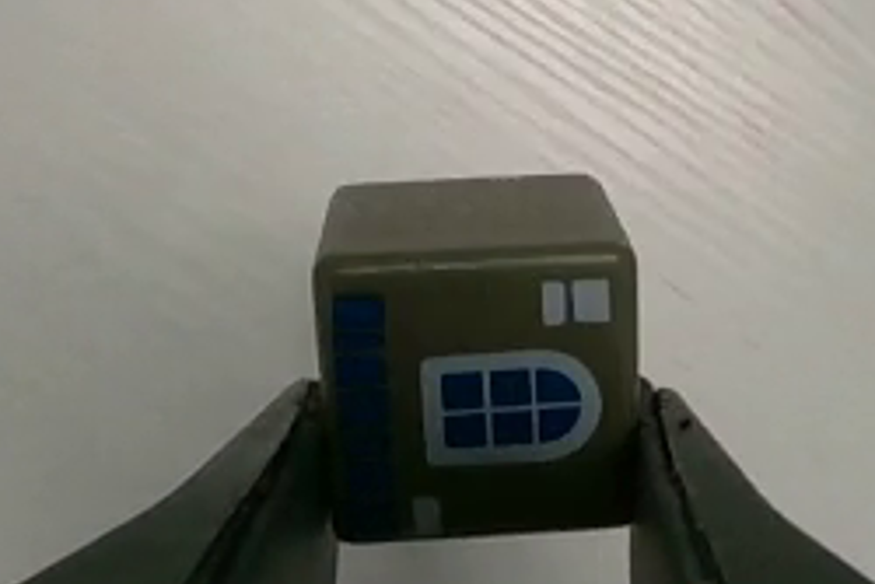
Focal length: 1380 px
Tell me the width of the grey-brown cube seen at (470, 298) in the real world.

Around 3 cm

